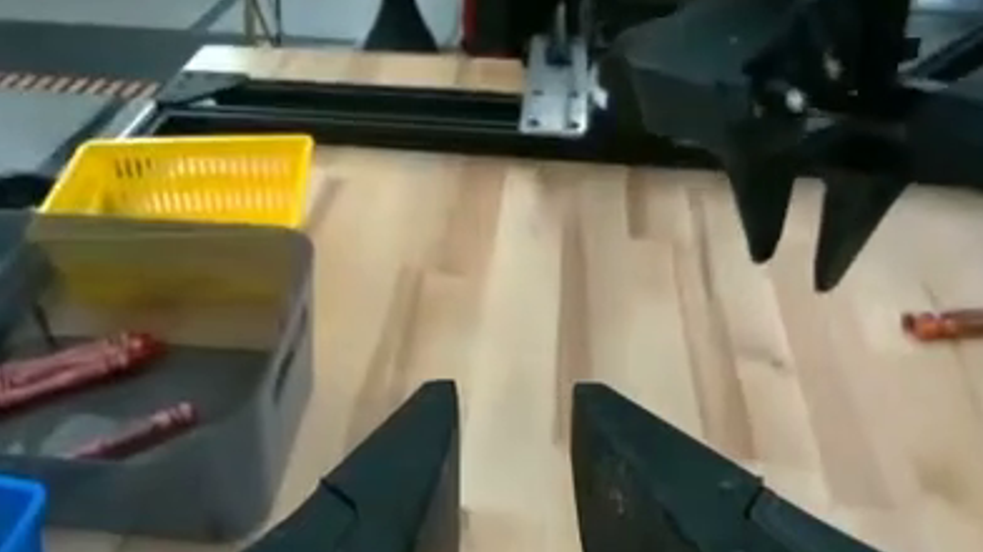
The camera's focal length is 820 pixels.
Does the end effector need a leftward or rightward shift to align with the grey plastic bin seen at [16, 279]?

Left.

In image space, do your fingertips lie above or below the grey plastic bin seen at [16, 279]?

Below.

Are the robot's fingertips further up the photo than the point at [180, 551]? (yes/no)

Yes.

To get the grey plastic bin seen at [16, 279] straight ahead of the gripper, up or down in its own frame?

Down.

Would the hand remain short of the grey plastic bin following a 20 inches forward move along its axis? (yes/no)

No.

